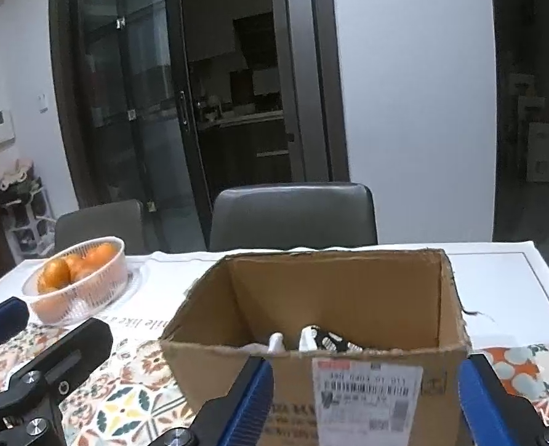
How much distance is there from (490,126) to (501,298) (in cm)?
102.8

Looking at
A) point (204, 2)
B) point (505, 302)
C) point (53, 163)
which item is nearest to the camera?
point (505, 302)

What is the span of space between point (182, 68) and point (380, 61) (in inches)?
35.37

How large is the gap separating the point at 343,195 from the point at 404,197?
2.667 feet

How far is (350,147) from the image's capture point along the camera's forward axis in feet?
4.77

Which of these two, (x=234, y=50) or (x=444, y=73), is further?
(x=234, y=50)

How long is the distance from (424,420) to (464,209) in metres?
1.34

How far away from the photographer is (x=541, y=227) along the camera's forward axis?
2.15 metres

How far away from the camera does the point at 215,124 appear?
3698mm

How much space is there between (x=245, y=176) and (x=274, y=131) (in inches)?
21.34

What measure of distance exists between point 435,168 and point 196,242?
1268 millimetres

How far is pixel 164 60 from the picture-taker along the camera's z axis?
168.6 cm

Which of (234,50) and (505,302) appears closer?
(505,302)

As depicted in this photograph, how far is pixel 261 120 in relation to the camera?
3532 millimetres

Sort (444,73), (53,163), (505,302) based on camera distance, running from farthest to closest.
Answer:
(53,163)
(444,73)
(505,302)

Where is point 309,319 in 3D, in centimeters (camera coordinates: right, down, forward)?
(3.7, 10.5, 40.5)

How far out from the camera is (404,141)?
137.4 cm

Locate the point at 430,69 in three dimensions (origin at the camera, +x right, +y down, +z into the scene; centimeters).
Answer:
(54.2, -58.5, 123.8)

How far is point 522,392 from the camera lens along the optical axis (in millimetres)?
308

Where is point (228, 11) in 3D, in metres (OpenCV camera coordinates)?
(-0.563, -2.083, 3.360)

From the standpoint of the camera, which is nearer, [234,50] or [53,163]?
[53,163]

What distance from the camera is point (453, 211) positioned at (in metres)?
1.41

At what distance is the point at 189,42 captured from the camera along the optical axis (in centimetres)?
361.7
